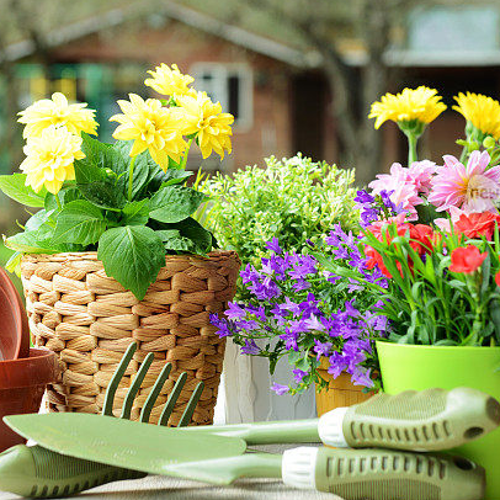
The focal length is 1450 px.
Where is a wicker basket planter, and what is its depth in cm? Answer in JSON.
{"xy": [122, 320], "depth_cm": 101.1}
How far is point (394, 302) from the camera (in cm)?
93.5
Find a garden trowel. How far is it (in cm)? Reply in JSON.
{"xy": [234, 461], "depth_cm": 90.4}
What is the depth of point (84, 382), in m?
1.023
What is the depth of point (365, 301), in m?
0.959
